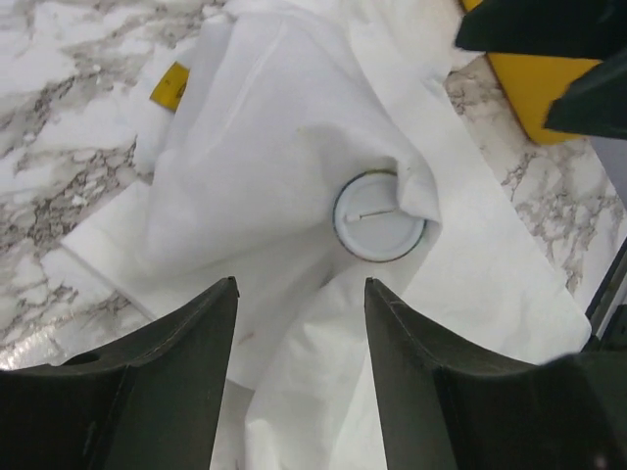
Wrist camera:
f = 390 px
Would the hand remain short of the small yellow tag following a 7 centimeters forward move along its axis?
Yep.
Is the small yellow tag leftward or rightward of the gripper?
left
